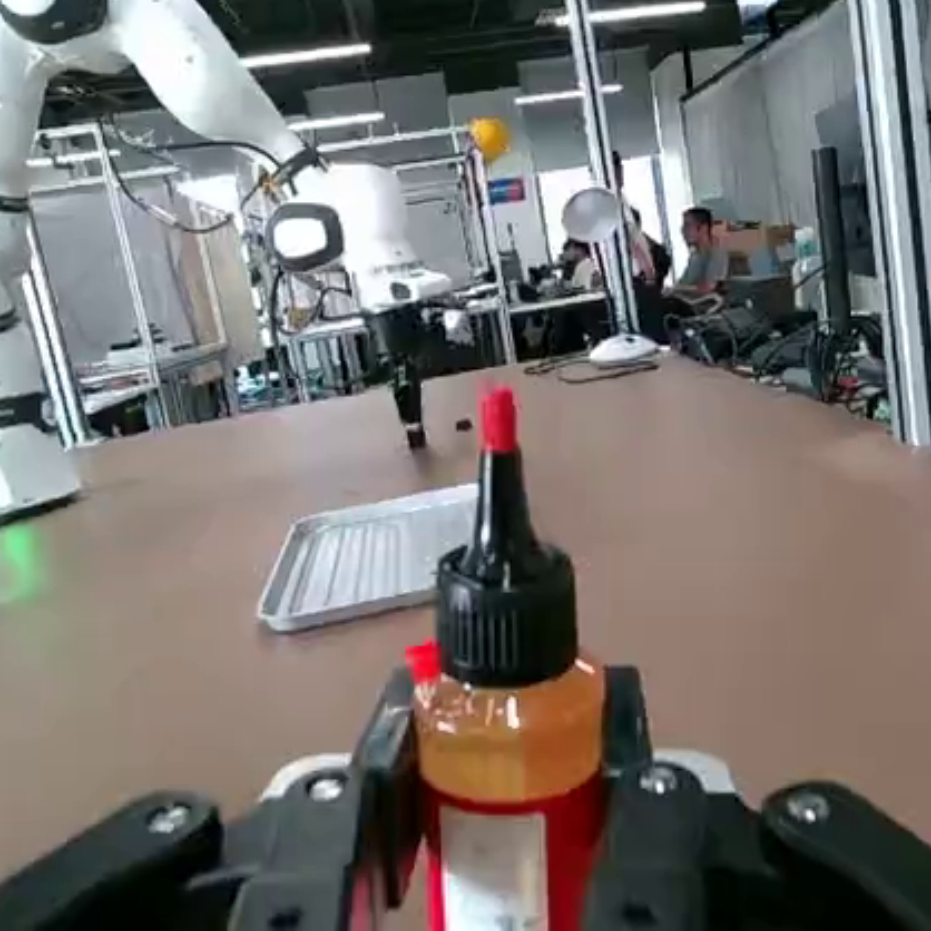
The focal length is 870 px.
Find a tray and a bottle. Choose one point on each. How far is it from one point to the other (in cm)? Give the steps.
Tray: at (355, 562), depth ≈ 68.1 cm
Bottle: at (508, 718), depth ≈ 12.4 cm
Offset in the image plane ≈ 18.0 cm
Depth offset = 68.1 - 12.4 = 55.7 cm
Distance = √(offset in the image plane² + depth offset²) = √(18.0² + 55.7²) = 58.5 cm
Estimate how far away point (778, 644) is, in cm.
44.9
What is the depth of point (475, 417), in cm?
128.1
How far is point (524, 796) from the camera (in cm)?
12.3
